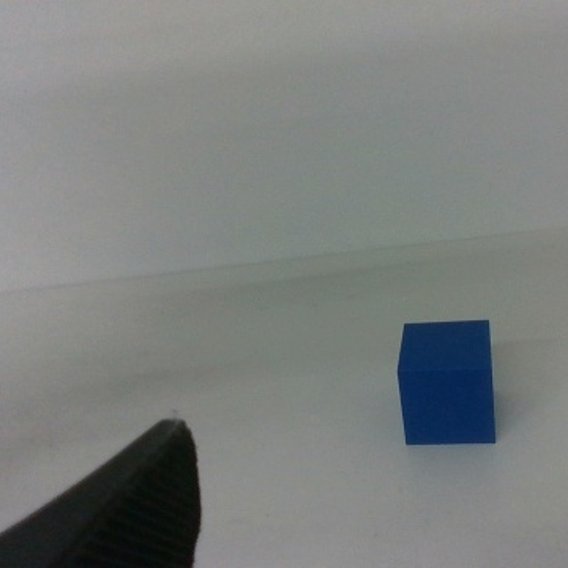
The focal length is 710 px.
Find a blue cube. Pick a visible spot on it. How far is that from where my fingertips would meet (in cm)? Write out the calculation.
Where the fingertips would meet: pixel (409, 479), depth ≈ 11.9 cm
Blue cube: pixel (447, 384), depth ≈ 37.0 cm
Forward = object depth − fingertip depth = 37.0 − 11.9 = 25.1 cm
Right of the fingertips ≈ 3.5 cm
Down from the fingertips ≈ 1.8 cm
Total distance = √(forward² + right² + down²) = √(25.1² + 3.5² + 1.8²) = 25.4 cm
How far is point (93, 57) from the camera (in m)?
0.558
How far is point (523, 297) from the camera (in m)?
0.537
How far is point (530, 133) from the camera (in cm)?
59.8
